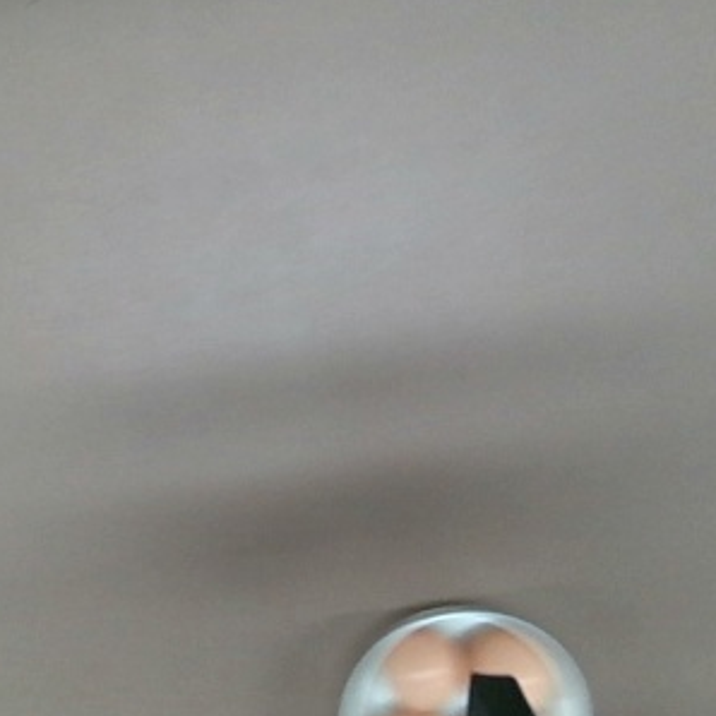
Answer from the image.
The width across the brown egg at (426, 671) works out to 4.0 centimetres.
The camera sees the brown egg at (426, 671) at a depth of 47.0 centimetres.
